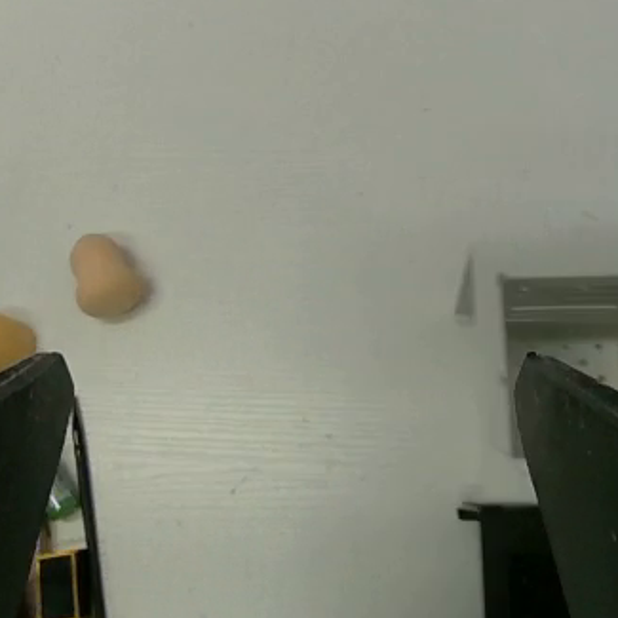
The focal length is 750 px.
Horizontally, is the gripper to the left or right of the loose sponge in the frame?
right

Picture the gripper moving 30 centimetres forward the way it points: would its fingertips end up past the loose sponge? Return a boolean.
true

